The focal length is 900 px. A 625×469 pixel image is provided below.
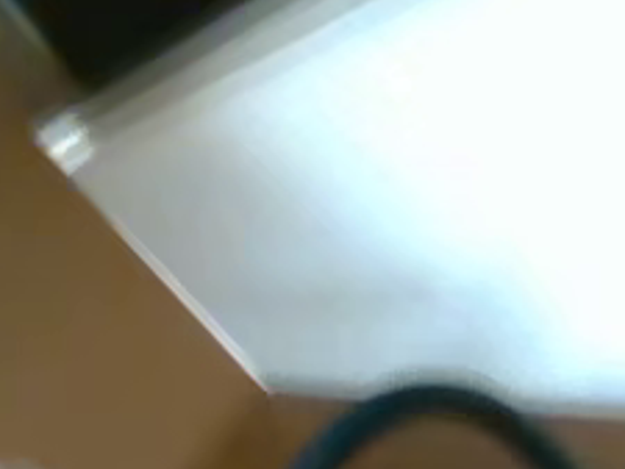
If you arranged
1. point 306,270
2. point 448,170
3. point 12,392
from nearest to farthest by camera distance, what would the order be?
point 448,170 → point 306,270 → point 12,392

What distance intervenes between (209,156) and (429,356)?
0.876ft

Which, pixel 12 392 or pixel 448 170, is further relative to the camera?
pixel 12 392

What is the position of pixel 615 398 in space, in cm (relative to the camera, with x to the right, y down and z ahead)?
(22.8, 12.5, 69.8)

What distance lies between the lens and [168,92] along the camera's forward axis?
0.784 m

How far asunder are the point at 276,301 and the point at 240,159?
0.207 metres

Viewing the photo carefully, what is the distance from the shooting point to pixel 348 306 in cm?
84.9

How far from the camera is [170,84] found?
0.772 metres

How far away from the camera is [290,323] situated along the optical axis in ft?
3.118

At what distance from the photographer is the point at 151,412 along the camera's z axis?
3.392 ft

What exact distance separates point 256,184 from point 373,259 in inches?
4.76

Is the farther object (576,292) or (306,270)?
(306,270)

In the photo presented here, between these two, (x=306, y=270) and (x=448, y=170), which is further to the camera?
(x=306, y=270)

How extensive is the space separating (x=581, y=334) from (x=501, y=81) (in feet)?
0.724

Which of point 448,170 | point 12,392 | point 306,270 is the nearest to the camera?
point 448,170

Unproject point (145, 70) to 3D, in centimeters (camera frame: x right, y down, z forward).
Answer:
(-15.0, -14.6, 80.7)

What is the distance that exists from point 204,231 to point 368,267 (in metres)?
0.214

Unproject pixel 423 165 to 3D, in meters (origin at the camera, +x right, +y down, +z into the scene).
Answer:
(0.075, -0.047, 0.637)

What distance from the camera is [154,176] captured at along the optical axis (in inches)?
35.15

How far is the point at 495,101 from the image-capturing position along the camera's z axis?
55.3 centimetres

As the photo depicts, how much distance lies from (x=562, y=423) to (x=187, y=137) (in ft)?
1.297

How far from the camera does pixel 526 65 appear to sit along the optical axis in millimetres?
522

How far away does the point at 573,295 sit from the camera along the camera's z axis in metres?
0.640
